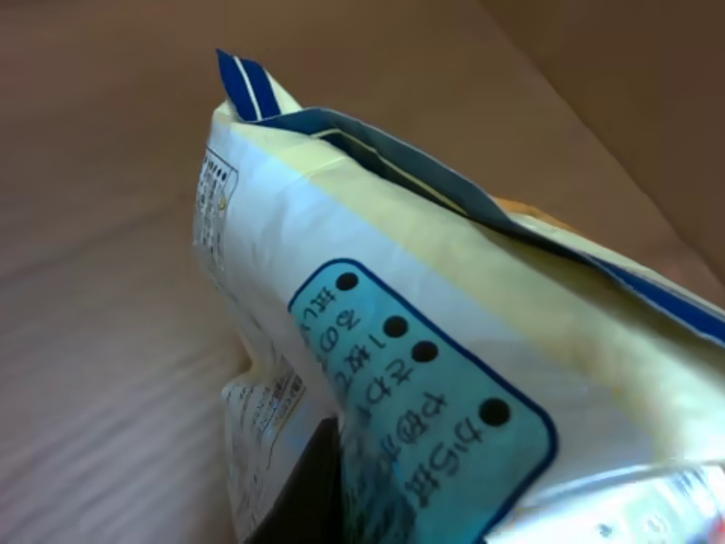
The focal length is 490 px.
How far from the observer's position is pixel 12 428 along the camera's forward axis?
0.752 feet

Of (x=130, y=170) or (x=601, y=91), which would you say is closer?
(x=130, y=170)

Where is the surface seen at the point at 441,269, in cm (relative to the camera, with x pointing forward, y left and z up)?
(8.5, -1.4, 0.0)

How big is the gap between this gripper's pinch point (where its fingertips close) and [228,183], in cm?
6.6

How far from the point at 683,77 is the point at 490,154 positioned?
14.9 cm

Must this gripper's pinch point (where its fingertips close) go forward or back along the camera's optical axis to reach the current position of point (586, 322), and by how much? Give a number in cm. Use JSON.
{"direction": "back", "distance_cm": 2.0}

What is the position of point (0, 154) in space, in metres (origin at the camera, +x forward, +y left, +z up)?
(0.276, 0.205, 0.066)

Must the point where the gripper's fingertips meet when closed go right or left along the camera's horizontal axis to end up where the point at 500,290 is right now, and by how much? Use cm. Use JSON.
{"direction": "right", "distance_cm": 2.2}

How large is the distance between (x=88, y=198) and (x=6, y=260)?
0.173ft

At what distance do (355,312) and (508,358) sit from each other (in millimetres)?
26

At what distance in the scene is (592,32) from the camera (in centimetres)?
39.7

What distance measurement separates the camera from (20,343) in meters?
0.244

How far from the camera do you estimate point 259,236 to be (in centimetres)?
10.4

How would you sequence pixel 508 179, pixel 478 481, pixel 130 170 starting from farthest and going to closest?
1. pixel 508 179
2. pixel 130 170
3. pixel 478 481

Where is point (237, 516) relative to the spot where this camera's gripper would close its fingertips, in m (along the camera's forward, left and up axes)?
(0.140, 0.060, -0.083)

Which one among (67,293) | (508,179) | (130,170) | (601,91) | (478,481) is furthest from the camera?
(601,91)

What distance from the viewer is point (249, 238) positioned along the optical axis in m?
0.106

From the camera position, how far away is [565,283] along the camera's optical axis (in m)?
0.081

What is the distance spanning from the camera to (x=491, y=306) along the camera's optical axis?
0.079m

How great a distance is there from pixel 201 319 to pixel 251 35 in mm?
220

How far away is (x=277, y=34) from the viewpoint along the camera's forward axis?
36.9 centimetres

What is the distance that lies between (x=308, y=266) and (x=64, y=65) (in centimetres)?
30.8

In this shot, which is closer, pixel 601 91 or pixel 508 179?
pixel 508 179

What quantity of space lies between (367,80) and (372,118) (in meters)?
0.036

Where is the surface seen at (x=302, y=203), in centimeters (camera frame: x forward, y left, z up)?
(10.0, 1.2, 1.4)

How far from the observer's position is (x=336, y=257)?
91 millimetres
